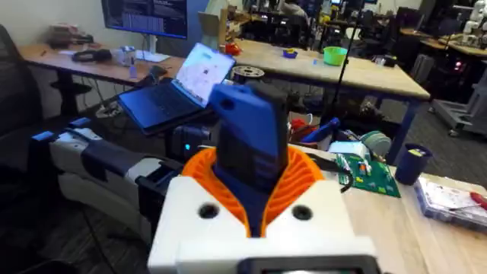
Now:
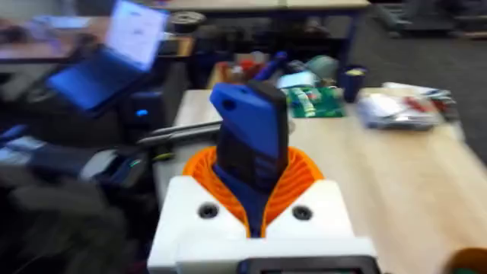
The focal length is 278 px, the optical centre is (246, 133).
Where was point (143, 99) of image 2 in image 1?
[193, 134]
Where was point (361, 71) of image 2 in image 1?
[422, 154]
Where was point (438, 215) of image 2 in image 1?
out of view
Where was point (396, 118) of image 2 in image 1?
[459, 212]
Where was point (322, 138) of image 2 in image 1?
[369, 213]
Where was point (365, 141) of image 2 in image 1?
[420, 229]
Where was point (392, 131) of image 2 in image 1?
[453, 227]
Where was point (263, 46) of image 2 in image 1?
[315, 114]
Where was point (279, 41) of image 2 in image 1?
[332, 112]
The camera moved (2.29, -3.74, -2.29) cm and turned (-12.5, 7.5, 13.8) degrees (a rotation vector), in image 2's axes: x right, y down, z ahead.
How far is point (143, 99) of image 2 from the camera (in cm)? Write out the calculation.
In image 1: (193, 134)
Lens distortion: small
Corrected for the turn = (193, 134) rotated by (12.5, -7.5, -13.8) degrees = (147, 90)
Shift in y = 90 − 99 = -9 px, too small to triangulate
Estimated depth ≈ 144.9 cm
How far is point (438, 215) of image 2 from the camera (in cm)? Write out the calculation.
In image 1: out of view, so can't triangulate
Estimated depth ≈ 56.5 cm
